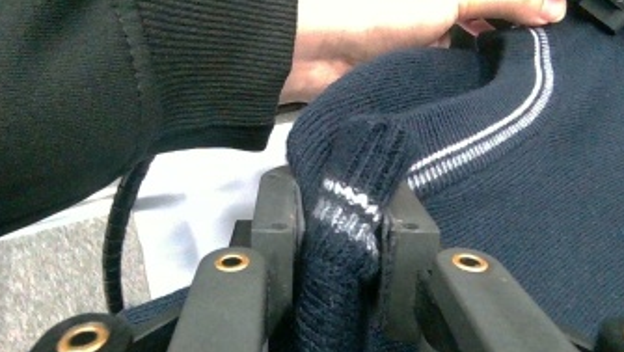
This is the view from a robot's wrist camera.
depth of the surface at x=507, y=60 relative to the knit near x=349, y=237, how much more
Tell me briefly. -> 10.9 cm behind.
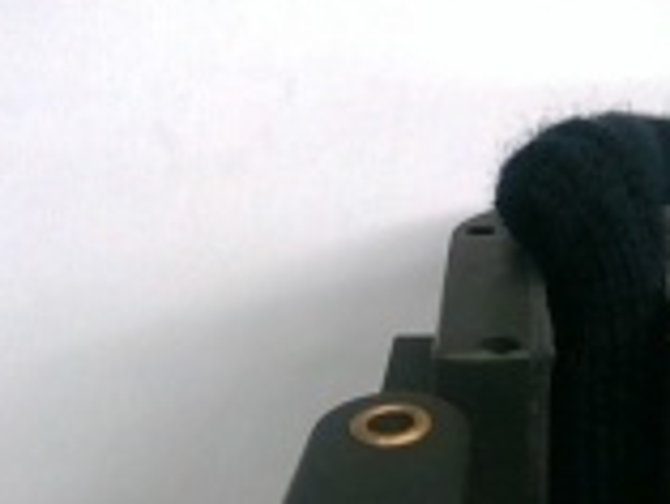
depth of the surface at x=198, y=138 relative to the surface at x=224, y=476, how much more
Tell me briefly. -> 3.1 cm behind.
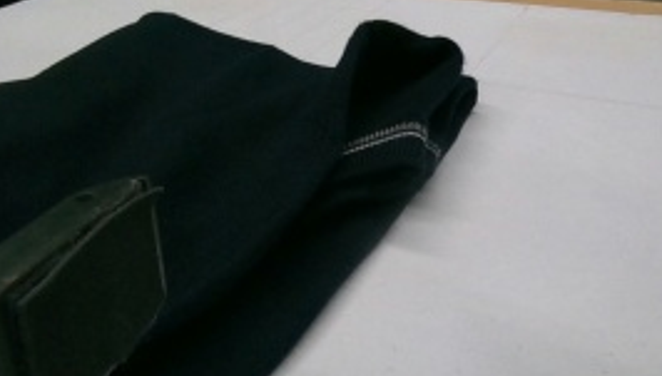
depth of the surface at x=454, y=163 relative to the surface at x=252, y=227, how much more
Tell me briefly. -> 4.1 cm behind.
